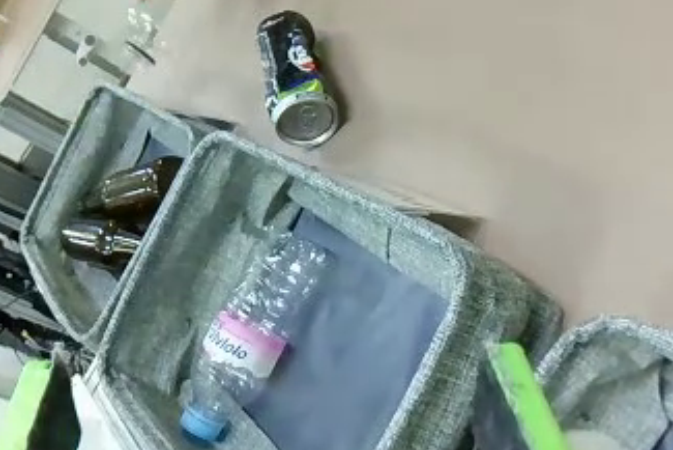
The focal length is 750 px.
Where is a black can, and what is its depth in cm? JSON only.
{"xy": [299, 79], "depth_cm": 63.4}
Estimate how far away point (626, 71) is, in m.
0.44
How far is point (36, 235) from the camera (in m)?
0.87
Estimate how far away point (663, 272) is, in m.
0.37
